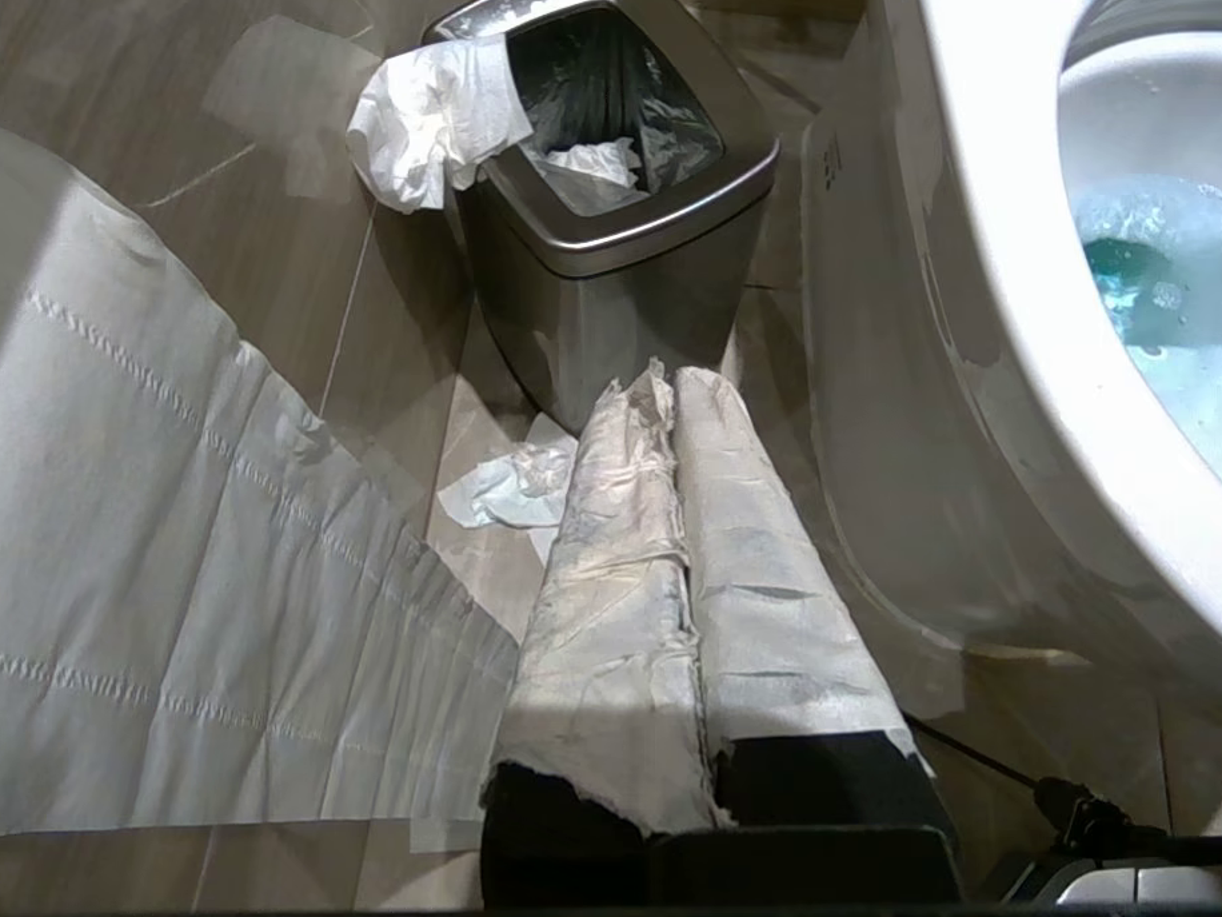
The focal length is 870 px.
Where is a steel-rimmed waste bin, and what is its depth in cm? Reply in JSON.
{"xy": [607, 275], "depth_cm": 54.5}
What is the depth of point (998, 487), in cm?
40.0
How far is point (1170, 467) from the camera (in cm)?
32.0
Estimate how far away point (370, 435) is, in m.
0.617
